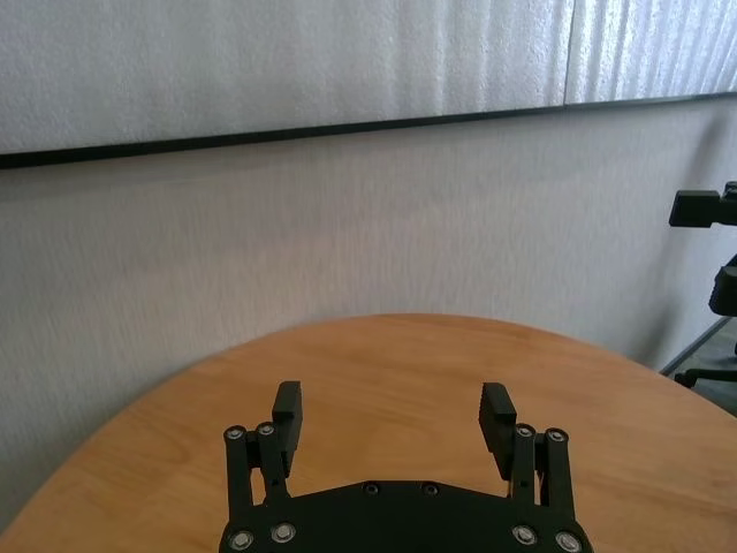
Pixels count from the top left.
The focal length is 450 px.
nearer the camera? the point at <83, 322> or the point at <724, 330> point at <83, 322>
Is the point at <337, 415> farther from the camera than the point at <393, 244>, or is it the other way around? point at <393, 244>
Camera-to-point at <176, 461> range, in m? 0.381
